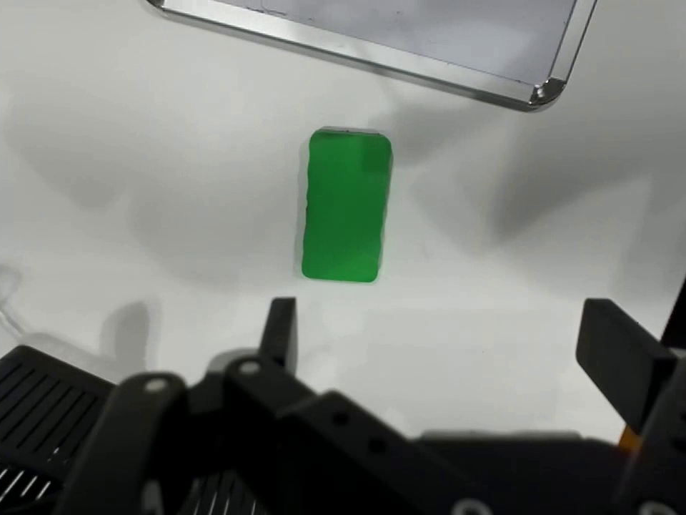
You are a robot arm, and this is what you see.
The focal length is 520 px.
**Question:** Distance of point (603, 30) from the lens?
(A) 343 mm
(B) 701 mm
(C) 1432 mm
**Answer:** A

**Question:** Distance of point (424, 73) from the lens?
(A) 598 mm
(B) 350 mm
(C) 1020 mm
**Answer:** B

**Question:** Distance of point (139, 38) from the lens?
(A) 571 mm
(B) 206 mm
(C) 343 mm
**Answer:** C

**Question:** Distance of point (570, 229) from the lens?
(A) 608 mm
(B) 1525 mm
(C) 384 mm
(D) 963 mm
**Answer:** C

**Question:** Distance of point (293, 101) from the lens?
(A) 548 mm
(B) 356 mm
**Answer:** B

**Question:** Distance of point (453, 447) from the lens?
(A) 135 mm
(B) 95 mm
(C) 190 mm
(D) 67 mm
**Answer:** B

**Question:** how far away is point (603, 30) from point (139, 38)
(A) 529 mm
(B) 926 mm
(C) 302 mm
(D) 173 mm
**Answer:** C

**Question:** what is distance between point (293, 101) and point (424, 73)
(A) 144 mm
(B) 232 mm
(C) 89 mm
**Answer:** C

